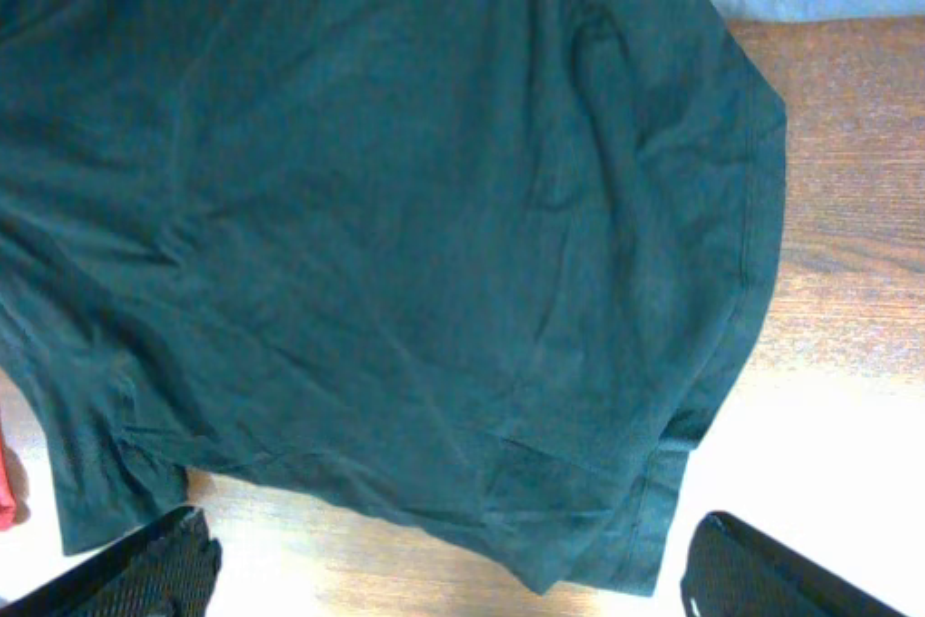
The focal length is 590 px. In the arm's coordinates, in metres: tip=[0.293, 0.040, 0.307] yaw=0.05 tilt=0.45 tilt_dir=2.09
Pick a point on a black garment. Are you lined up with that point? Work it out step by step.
Black garment: at (343, 245)
Going straight down, the gripper lands at: (550, 363)
Gap right in the image ~ -0.150 m
Gap up in the image ~ 0.082 m
Image right, in the arm's axes = (cos(yaw), sin(yaw)) = (cos(0.05), sin(0.05)) = (0.999, 0.050)
Image up, in the arm's axes = (-sin(yaw), cos(yaw)) = (-0.050, 0.999)
Move = gap right * image right + gap up * image up = -0.150 * (0.999, 0.050) + 0.082 * (-0.050, 0.999) = (-0.154, 0.074) m
New position = tip + move = (0.293, 0.040) + (-0.154, 0.074) = (0.139, 0.114) m
Distance to move = sqrt((-0.154)**2 + 0.074**2) = 0.171 m
Lined up (within 0.02 m)? 0.171 >= 0.02, so no
